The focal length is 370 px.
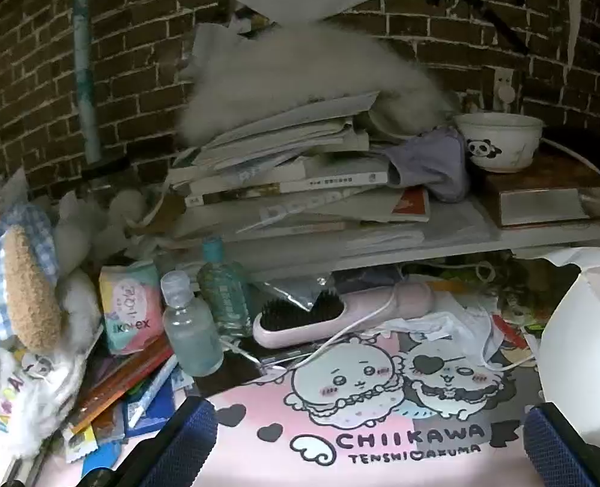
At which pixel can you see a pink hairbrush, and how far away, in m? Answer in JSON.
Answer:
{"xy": [330, 312], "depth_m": 0.365}

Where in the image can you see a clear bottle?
(190, 325)

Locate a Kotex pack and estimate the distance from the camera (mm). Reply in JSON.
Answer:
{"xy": [130, 312], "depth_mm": 360}

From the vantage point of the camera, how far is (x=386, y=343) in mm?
358

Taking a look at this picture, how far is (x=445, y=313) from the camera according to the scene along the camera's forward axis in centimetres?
36.6

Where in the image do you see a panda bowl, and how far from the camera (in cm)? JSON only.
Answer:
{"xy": [497, 139], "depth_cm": 35.6}

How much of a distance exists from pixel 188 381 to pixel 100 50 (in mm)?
697

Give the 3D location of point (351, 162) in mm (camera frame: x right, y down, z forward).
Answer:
(58, -98, 434)

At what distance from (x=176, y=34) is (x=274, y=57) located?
293mm

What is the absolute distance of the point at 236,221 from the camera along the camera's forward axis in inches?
16.14

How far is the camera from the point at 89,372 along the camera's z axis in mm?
339

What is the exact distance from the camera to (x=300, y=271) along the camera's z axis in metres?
0.380

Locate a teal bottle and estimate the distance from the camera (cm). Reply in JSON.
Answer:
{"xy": [222, 284], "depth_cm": 37.5}

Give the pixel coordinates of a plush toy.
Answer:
[7, 319]

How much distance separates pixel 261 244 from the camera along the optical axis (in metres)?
0.401

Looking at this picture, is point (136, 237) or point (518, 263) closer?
point (518, 263)

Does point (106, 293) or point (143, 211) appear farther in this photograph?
point (143, 211)

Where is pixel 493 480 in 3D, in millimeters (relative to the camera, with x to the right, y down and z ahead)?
(138, 173, 203)

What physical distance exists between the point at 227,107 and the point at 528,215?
0.393m

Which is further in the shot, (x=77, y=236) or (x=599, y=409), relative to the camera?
(x=77, y=236)

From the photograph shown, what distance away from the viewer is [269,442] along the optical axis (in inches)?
10.55

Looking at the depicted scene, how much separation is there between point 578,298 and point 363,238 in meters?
0.221

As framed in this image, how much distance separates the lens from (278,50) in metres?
0.469
